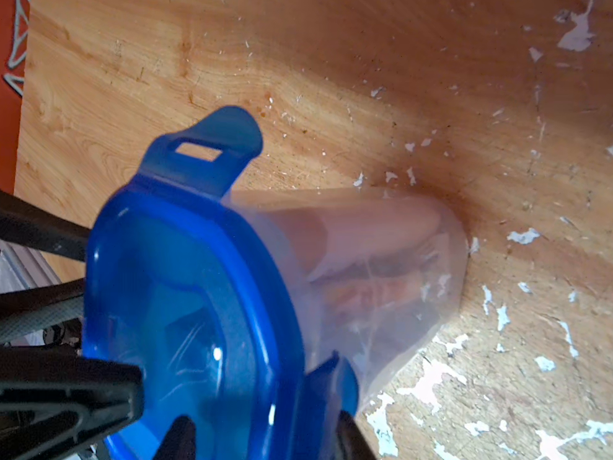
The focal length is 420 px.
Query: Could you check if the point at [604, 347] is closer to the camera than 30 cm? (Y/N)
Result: Y
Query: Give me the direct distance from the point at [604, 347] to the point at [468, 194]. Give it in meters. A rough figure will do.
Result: 0.07
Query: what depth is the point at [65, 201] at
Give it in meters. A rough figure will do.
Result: 0.45
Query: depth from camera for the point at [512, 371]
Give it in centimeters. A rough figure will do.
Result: 20
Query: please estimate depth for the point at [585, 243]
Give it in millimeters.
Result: 177
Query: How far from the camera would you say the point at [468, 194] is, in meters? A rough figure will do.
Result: 0.20
